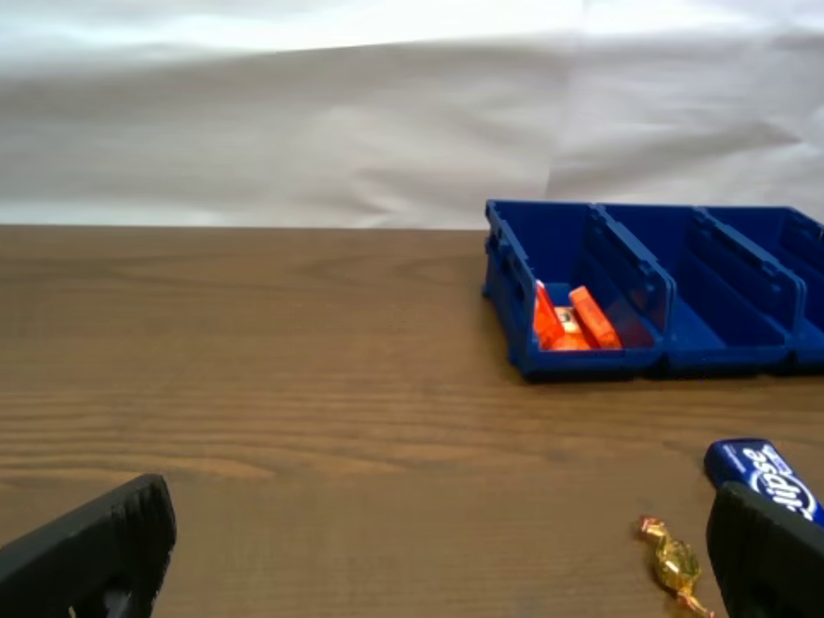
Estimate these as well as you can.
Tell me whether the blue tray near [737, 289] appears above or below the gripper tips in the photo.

Above.

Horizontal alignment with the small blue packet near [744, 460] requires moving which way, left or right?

Right.

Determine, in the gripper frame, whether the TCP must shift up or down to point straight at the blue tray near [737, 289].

Down.

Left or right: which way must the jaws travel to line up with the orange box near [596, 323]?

Right.

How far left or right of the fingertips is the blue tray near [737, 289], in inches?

8.9 in to the right.

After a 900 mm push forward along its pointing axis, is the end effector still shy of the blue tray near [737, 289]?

No.

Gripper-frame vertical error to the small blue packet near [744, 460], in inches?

5.7 in down.

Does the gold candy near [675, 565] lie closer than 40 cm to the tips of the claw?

Yes.

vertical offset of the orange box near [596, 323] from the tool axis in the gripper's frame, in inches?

4.8 in down.

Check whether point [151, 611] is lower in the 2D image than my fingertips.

Yes.

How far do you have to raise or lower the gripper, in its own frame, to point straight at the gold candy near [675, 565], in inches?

6.3 in down.

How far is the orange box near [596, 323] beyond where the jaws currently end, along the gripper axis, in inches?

12.1 in.

